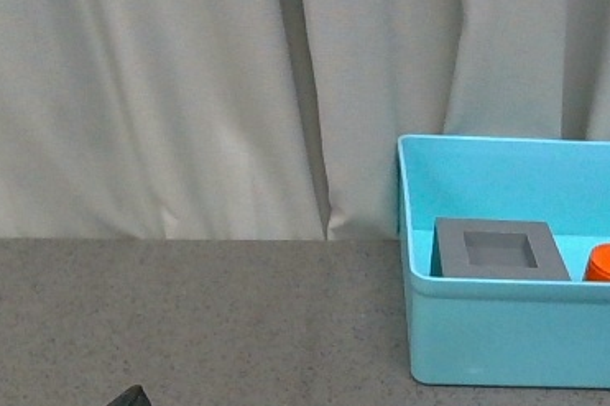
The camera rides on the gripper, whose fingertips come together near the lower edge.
[request] Report the distance the box at x=553, y=334 lies ahead of the fingertips along the gripper's heading.
A. 29.0 cm B. 15.9 cm
[reply] A
[request] Side offset from my fingertips to the box at x=553, y=334?
A. 12.4 cm to the right B. 12.4 cm to the left
[reply] A
